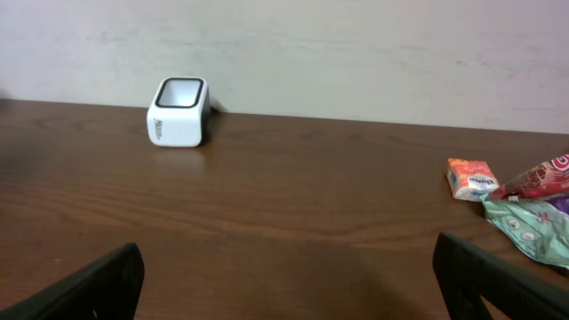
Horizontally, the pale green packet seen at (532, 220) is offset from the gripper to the right.
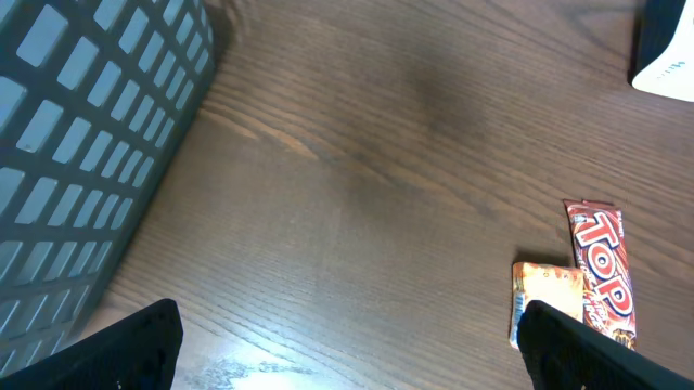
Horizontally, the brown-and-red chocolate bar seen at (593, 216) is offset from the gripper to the right.
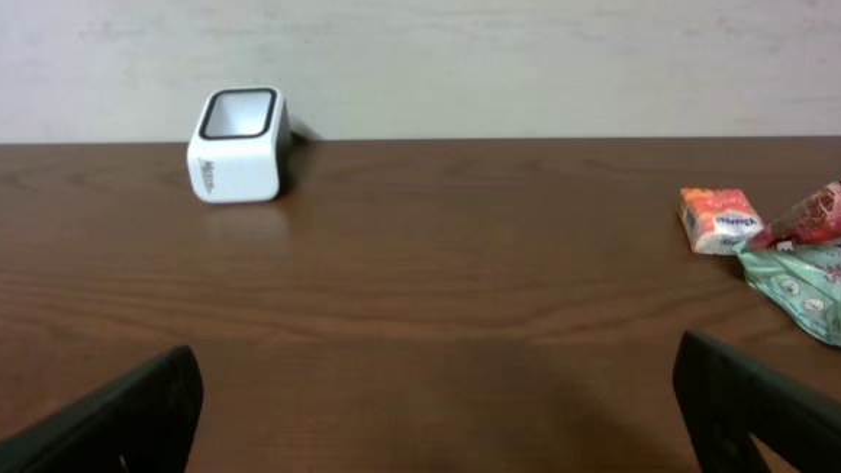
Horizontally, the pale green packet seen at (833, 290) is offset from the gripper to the right.
